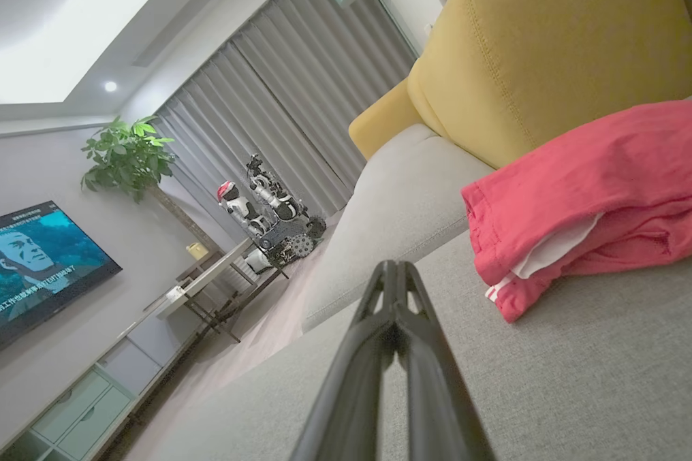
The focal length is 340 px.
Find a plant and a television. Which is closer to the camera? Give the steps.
Plant: pixel (130, 158), depth ≈ 290.2 cm
Television: pixel (17, 269), depth ≈ 197.3 cm
Depths: 197.3 < 290.2
Answer: television
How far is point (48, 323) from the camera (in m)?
2.006
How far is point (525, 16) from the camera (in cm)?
47.0
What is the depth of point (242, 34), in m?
3.308
